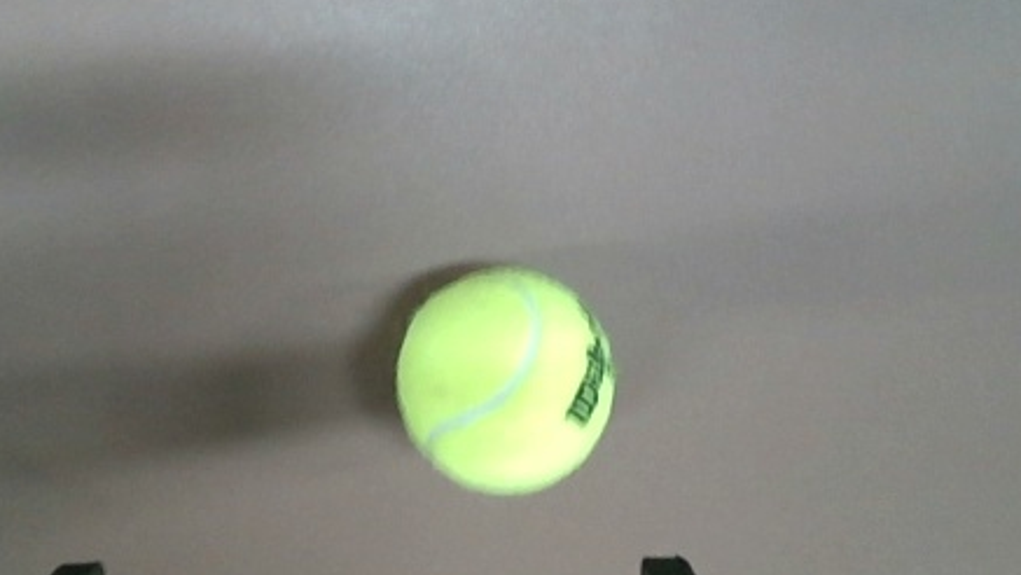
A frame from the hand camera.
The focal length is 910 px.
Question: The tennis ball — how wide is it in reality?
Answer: My estimate is 65 millimeters.

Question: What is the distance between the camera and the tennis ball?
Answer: It's roughly 259 millimeters from the lens.

